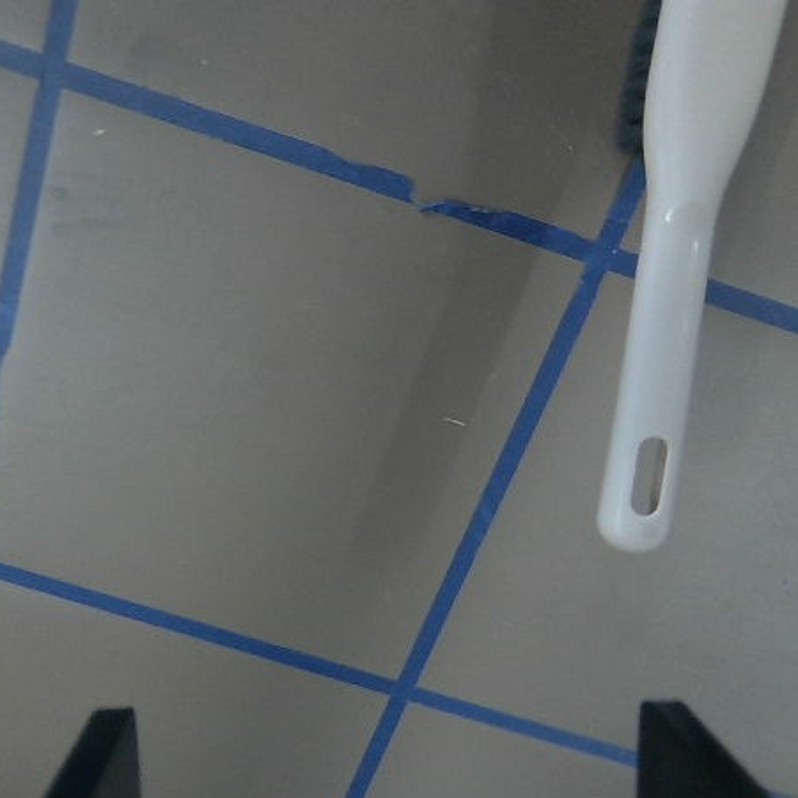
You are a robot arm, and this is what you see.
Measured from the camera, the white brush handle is 10.4 in away.
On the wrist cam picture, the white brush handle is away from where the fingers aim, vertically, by 6.8 in up.
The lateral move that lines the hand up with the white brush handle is 4.5 in right.
